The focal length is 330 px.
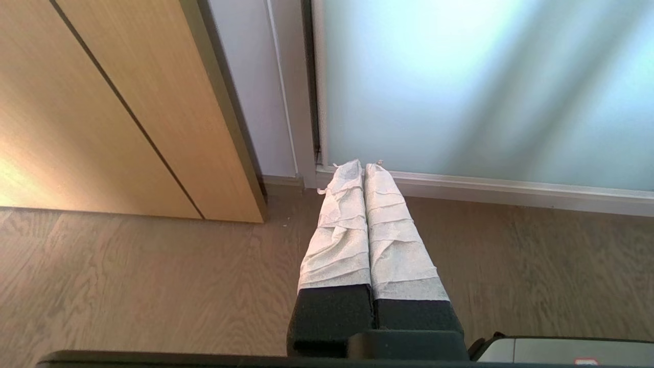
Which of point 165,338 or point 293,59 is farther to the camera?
point 165,338

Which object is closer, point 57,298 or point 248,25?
point 248,25

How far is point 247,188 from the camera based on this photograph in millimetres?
709

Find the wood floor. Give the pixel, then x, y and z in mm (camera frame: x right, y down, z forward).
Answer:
(153, 276), at (-415, 208, 786)

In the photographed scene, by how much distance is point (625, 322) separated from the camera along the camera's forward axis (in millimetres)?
714

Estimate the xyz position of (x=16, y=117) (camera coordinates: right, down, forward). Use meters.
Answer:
(-0.540, -0.124, 0.573)

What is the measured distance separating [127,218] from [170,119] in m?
0.47

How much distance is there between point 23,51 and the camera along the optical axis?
45.3cm

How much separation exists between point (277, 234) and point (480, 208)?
1.752ft

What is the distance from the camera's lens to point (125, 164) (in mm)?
664

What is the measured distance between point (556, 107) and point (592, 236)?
0.41 meters

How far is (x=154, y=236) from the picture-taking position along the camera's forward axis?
2.763 feet

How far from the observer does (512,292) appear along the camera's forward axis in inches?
29.77

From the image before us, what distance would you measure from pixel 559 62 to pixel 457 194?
0.40m

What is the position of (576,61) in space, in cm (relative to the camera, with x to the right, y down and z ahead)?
(41.0, -21.1, 54.5)

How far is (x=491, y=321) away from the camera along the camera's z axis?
72.2cm

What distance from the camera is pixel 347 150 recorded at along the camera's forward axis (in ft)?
2.62
